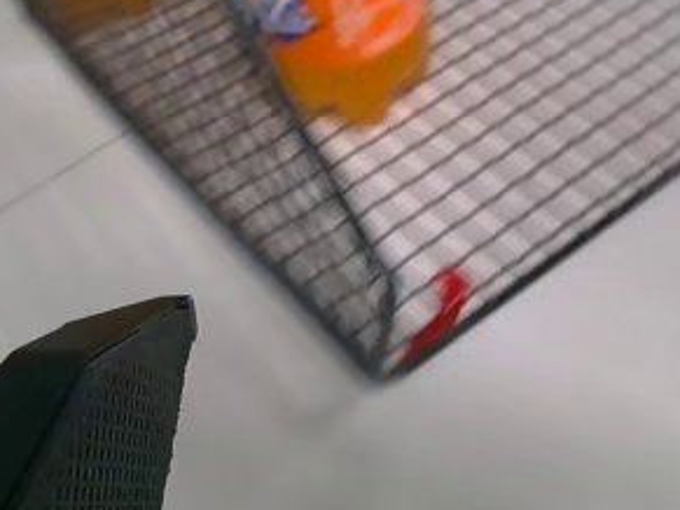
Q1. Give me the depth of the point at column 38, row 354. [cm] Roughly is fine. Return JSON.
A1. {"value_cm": 8}

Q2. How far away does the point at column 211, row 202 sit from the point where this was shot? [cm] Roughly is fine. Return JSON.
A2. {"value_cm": 31}

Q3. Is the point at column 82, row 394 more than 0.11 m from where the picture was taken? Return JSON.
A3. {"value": false}

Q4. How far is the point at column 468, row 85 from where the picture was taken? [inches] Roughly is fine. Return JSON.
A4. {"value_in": 13}

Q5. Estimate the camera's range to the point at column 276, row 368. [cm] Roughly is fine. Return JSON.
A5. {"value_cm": 26}

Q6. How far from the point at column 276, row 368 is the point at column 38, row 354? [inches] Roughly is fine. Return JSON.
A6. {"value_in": 7}

